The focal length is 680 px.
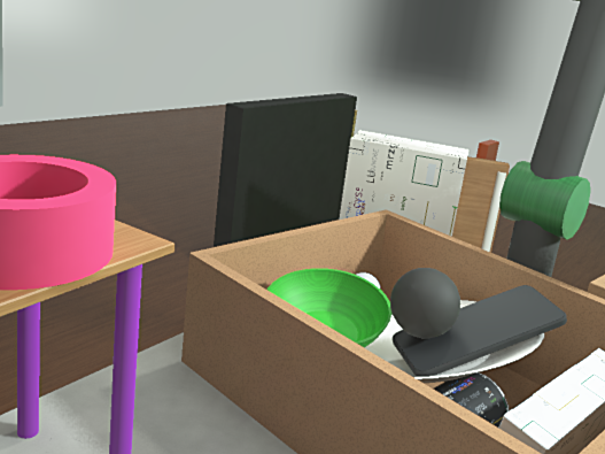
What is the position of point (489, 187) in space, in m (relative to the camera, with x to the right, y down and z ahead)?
(0.595, -0.124, 2.122)

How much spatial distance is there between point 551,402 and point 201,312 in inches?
12.96

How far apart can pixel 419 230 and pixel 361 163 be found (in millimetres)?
130

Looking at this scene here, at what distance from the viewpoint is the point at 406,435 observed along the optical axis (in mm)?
500

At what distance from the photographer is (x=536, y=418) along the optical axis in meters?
0.52

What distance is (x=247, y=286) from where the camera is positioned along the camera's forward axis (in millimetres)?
614

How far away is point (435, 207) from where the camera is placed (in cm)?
88.3

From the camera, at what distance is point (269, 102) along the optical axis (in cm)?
291.5

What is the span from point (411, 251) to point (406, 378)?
0.35 metres

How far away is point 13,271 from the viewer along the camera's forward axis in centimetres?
39.0

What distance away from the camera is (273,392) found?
1.991 feet

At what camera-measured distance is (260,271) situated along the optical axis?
728 millimetres

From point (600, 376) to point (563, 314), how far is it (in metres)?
0.06

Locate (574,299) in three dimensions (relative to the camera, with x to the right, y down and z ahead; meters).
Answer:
(0.281, 0.075, 0.690)
